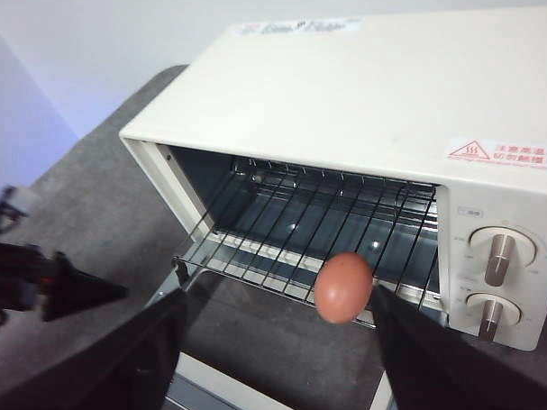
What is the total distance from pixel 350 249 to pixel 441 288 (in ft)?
0.452

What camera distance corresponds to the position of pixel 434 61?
1.023 ft

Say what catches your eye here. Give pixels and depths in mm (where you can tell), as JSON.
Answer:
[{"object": "egg", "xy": [343, 287]}, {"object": "oven", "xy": [361, 86], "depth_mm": 317}]

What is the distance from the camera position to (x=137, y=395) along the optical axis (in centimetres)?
9.0

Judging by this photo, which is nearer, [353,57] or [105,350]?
[105,350]

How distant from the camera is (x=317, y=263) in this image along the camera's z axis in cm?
39.5

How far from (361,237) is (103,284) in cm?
26.9

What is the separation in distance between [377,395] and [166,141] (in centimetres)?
27.7

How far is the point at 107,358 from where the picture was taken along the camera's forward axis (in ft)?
0.270

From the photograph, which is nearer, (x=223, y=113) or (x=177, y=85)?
(x=223, y=113)

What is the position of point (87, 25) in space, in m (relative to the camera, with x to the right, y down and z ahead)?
(-0.423, -0.409, 0.933)

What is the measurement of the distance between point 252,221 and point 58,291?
0.743 feet

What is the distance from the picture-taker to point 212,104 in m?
0.367

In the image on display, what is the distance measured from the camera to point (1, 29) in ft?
3.591

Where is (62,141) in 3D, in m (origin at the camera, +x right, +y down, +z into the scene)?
(-0.677, -0.203, 1.320)

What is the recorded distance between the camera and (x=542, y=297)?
0.262 meters

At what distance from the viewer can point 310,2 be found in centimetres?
65.0

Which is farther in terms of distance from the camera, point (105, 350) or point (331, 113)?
point (331, 113)
